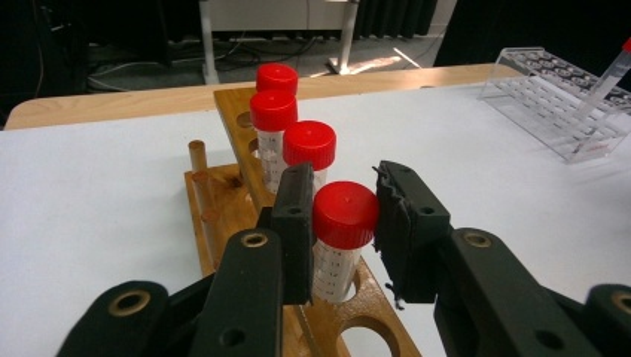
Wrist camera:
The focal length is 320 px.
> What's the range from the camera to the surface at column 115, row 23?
150.4 cm.
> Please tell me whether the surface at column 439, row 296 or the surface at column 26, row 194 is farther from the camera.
The surface at column 26, row 194.
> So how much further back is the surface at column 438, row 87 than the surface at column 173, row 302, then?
42.2 cm.
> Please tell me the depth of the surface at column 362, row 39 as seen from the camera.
234.9 cm.
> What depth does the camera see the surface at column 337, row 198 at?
9.2 cm.
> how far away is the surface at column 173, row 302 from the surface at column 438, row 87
49.9 cm.
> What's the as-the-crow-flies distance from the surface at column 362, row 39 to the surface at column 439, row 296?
252.3 cm.
